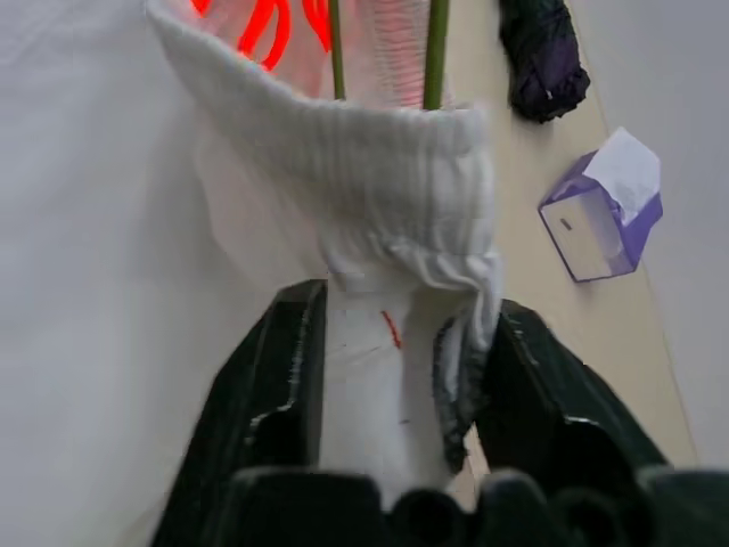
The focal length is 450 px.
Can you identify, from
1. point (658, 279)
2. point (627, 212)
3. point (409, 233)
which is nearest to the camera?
point (409, 233)

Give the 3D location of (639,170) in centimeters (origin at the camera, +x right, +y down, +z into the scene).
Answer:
(27.2, -10.0, 43.4)

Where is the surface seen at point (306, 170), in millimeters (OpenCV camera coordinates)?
(-9, -18, 78)

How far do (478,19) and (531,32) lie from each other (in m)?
0.050

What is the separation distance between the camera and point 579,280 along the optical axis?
0.448m

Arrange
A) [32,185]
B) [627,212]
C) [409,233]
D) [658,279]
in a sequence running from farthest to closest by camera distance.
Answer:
[658,279]
[627,212]
[32,185]
[409,233]

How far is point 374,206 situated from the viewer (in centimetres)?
7.3

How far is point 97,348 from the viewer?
17.6 centimetres

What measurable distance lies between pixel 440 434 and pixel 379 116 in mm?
55

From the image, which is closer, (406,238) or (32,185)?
(406,238)

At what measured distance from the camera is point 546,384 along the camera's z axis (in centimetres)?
6.4

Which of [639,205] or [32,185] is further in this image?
[639,205]

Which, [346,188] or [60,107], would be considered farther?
[60,107]

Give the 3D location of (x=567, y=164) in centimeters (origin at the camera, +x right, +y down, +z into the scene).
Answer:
(22.4, -11.6, 48.2)

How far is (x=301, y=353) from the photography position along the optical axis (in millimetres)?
67

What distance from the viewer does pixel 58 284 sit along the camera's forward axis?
17.6 centimetres

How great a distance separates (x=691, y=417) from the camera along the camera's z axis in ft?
1.805

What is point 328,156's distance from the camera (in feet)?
0.234

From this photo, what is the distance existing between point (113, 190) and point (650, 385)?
0.572 m

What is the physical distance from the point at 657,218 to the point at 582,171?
0.116 metres

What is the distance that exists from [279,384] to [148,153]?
0.592 feet

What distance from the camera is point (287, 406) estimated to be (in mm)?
61

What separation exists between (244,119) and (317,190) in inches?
0.71
